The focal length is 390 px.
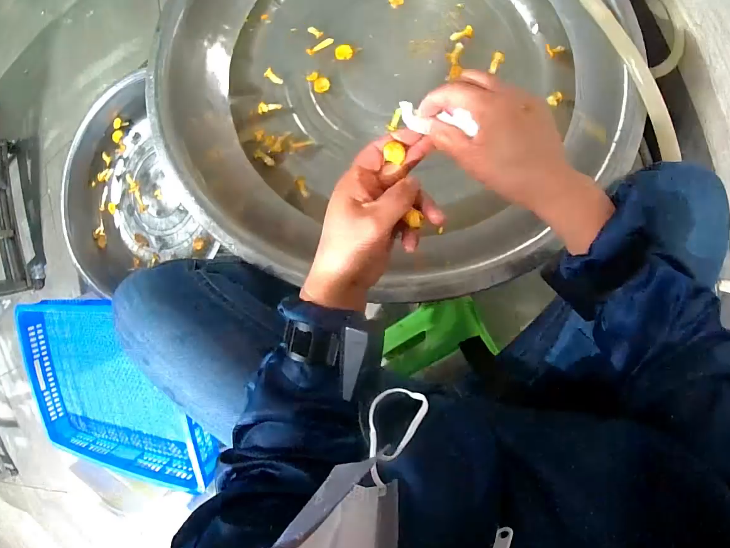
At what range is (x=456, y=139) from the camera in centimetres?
28.7

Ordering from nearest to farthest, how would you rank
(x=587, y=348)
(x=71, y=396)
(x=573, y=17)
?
(x=587, y=348) < (x=573, y=17) < (x=71, y=396)

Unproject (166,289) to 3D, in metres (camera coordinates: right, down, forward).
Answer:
(-0.209, 0.017, 0.371)

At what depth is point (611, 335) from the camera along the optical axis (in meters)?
0.283

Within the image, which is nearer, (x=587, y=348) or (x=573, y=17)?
(x=587, y=348)

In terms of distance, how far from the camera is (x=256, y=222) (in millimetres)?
582

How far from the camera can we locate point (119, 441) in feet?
2.537

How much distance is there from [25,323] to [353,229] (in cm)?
99.7

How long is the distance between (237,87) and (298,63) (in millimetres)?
121

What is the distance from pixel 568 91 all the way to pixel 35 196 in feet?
5.081

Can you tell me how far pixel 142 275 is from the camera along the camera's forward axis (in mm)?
369

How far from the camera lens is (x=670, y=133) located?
0.378 metres

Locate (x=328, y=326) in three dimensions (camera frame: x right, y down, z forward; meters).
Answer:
(-0.032, 0.045, 0.332)

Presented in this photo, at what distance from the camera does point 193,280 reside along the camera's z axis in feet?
1.278

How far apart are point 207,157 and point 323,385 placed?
432mm

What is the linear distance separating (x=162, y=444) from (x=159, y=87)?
773 mm

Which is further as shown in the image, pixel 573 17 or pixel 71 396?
pixel 71 396

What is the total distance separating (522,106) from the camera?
246 millimetres

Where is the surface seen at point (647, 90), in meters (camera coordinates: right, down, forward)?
(0.388, -0.253, 0.383)

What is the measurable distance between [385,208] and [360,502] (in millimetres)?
216

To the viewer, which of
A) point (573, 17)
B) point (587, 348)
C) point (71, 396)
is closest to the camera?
point (587, 348)

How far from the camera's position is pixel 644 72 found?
1.244ft
